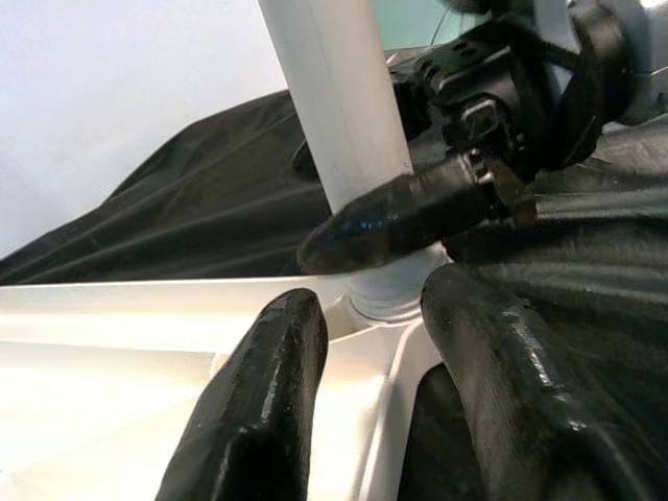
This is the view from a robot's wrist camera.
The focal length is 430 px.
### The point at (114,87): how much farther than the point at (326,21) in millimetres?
About 401 millimetres.

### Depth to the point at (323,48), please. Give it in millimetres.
About 127 millimetres.

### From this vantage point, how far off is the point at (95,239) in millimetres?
About 412 millimetres.

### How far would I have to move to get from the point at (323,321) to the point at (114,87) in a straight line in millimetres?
About 551 millimetres.

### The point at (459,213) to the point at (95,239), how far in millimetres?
About 390 millimetres.

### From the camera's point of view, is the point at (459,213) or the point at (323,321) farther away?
The point at (459,213).

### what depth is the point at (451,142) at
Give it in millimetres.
About 165 millimetres.

